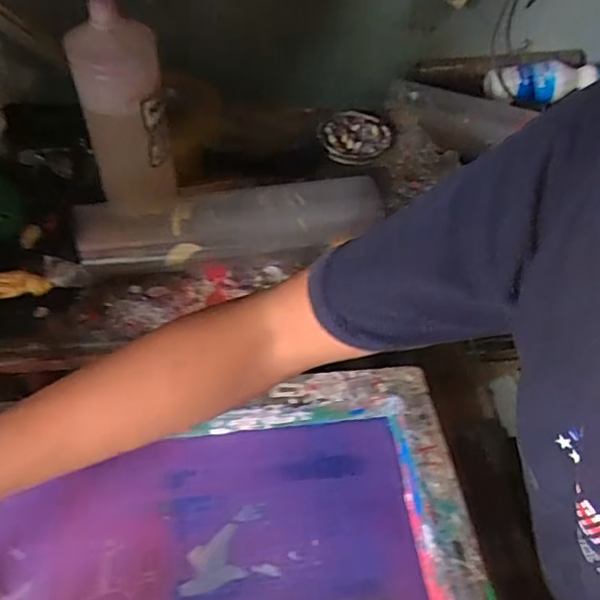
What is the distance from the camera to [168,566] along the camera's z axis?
0.43m

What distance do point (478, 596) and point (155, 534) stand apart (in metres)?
0.24

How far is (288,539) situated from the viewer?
44.4 centimetres

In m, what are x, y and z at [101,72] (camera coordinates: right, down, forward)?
(-0.179, -0.205, 0.509)

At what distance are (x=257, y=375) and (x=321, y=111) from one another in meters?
0.51

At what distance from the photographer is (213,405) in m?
0.38

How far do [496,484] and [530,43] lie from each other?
902 mm

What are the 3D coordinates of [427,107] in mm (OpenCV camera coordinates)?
(208, -313, 920)

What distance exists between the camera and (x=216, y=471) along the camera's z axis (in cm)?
47.1

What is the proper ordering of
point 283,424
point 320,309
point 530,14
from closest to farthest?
point 320,309, point 283,424, point 530,14

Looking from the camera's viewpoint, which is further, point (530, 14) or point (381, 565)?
point (530, 14)

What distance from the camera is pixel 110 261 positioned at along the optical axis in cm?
57.0

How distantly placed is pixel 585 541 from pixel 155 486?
12.40 inches

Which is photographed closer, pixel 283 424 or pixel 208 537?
pixel 208 537

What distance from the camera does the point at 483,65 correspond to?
3.497ft

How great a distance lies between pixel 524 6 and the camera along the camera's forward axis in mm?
1018

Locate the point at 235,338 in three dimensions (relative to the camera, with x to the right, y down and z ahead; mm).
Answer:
(-42, 25, 369)

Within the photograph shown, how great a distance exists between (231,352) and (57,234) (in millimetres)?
341

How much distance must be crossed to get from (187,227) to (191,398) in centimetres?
25.3

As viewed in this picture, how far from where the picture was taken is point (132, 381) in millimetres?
348

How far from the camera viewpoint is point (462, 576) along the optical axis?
398 millimetres

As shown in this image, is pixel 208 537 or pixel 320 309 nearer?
pixel 320 309

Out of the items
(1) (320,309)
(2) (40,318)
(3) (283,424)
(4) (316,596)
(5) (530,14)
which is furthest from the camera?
(5) (530,14)
